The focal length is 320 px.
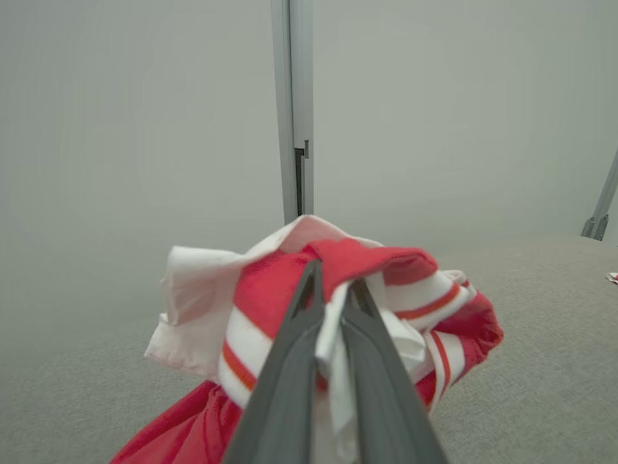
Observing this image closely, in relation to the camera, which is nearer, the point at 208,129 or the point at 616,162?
the point at 208,129

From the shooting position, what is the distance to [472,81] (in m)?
0.668

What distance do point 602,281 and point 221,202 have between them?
24.89 inches

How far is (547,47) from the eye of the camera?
0.680 m

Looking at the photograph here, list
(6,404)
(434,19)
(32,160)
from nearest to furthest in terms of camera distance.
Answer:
(6,404), (32,160), (434,19)

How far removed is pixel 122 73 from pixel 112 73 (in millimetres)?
14

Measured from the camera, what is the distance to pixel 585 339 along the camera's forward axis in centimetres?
27.3

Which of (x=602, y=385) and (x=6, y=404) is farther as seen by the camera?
(x=6, y=404)

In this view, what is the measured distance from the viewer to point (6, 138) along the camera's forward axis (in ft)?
1.673

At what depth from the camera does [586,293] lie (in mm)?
348

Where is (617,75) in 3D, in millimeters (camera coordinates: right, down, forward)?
(840, -430, 765)

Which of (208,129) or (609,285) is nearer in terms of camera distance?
(609,285)

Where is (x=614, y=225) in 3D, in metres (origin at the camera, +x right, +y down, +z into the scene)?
(1.089, -0.025, 0.999)

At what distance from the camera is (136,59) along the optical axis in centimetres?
51.8

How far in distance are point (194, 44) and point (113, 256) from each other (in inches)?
15.92

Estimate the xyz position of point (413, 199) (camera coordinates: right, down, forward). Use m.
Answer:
(0.254, -0.080, 0.746)

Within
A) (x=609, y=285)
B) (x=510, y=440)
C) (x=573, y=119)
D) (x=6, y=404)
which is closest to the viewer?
(x=510, y=440)

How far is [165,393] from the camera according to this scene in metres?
0.260

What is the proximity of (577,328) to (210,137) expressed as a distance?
60.4 cm

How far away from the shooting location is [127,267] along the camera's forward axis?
0.637 metres

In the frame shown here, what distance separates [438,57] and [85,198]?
0.713 m

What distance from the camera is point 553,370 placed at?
244mm

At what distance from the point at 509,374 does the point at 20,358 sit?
46.1cm
